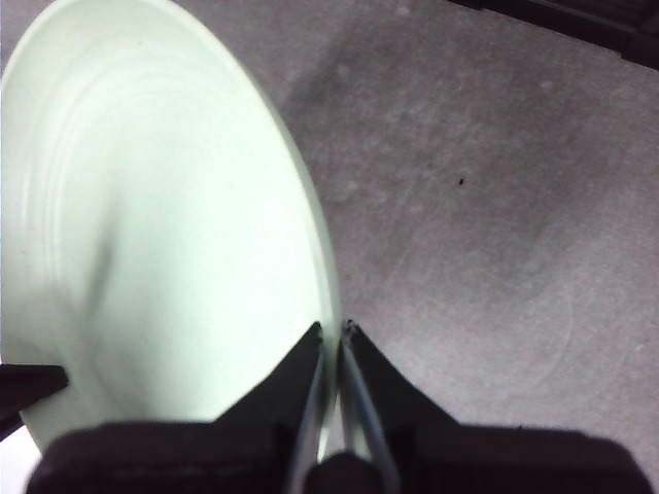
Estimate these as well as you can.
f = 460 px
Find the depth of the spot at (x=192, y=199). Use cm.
17.9 centimeters
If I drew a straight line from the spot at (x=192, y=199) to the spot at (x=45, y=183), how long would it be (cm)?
8.3 centimeters
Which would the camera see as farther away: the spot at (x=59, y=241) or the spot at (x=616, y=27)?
the spot at (x=616, y=27)
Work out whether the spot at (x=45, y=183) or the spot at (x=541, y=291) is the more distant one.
the spot at (x=541, y=291)
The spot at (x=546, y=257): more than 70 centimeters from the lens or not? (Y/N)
N
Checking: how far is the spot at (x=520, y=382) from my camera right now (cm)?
30.5 centimeters
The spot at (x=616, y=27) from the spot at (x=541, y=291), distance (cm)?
15.9 centimeters
